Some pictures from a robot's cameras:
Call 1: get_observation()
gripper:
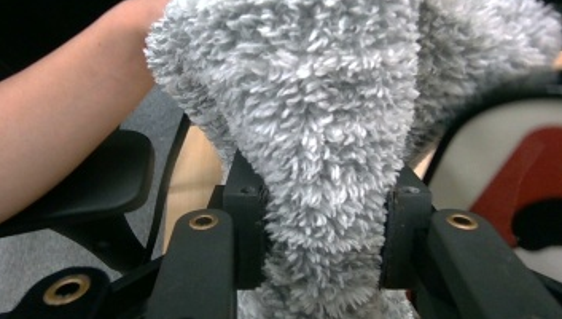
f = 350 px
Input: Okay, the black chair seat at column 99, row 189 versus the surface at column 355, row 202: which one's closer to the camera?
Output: The surface at column 355, row 202.
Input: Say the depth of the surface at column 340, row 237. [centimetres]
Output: 8.0 cm.
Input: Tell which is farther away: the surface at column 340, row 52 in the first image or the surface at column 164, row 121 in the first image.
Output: The surface at column 164, row 121 in the first image.
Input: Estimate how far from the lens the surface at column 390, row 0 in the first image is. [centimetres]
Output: 6.7 cm.
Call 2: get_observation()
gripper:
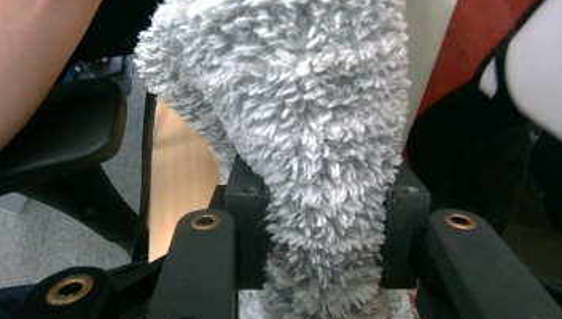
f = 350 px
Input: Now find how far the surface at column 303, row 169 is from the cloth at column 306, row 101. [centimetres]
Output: 1.5 cm.
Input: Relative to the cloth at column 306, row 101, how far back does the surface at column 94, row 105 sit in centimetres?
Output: 22.1 cm.
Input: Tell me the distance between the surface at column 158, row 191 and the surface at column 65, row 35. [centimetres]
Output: 17.9 cm.
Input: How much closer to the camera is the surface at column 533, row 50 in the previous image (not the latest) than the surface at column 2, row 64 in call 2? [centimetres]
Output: 14.4 cm.
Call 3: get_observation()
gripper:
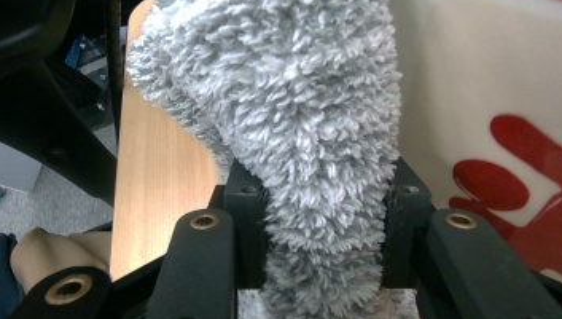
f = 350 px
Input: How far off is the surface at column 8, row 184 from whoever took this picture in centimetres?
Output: 116.4 cm.
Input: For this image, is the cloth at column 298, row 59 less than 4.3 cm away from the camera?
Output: No.
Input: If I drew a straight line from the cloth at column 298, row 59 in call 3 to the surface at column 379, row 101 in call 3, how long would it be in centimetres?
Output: 2.1 cm.
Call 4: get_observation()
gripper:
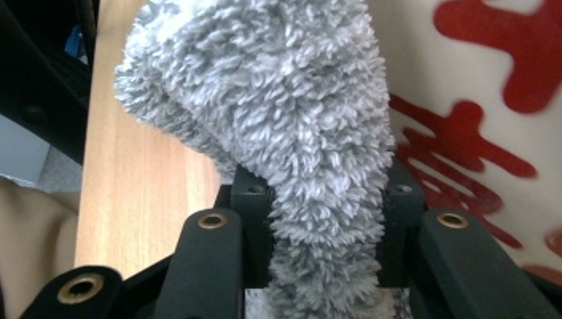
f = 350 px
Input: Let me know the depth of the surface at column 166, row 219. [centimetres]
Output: 19.1 cm.
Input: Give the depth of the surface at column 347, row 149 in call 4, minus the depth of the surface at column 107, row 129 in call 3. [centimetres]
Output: -116.5 cm.
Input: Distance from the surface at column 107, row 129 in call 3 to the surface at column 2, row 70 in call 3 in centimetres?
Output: 112.7 cm.
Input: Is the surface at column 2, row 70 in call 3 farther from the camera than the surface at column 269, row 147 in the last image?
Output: Yes.
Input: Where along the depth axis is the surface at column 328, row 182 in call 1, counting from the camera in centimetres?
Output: 7.8 cm.
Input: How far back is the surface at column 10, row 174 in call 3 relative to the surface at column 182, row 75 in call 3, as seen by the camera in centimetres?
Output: 109.3 cm.
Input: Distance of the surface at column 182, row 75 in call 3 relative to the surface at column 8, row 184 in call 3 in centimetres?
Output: 141.1 cm.
